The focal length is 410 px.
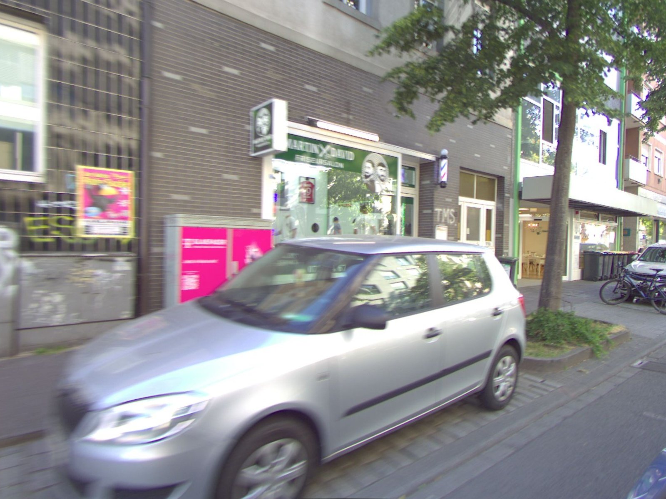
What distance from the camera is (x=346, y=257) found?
111 inches

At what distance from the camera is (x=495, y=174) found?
38.1 feet

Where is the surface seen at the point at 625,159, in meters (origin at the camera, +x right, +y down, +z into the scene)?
(12.88, -3.83, 17.80)

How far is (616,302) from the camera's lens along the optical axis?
378 inches

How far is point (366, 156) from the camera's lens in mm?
8046

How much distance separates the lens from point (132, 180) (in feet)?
17.9

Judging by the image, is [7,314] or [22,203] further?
[22,203]

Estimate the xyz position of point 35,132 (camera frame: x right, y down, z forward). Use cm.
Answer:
(-353, -134, 498)

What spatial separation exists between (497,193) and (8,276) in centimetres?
1105

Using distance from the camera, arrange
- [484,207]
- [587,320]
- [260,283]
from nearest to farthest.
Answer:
1. [260,283]
2. [587,320]
3. [484,207]

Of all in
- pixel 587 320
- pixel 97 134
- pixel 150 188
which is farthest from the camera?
pixel 587 320

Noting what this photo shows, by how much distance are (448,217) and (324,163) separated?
387 cm

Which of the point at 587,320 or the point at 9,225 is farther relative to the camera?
the point at 587,320

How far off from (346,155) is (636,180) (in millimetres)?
18522

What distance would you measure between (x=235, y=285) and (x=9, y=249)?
296 centimetres

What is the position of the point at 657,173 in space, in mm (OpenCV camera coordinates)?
(17425, -3922, 21642)

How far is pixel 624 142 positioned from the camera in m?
17.8

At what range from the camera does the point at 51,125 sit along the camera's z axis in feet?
16.1

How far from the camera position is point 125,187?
545cm

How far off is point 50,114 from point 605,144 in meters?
19.1

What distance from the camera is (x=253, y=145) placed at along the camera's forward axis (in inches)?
255

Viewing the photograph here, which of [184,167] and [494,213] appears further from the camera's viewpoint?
[494,213]

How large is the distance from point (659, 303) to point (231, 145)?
965 cm
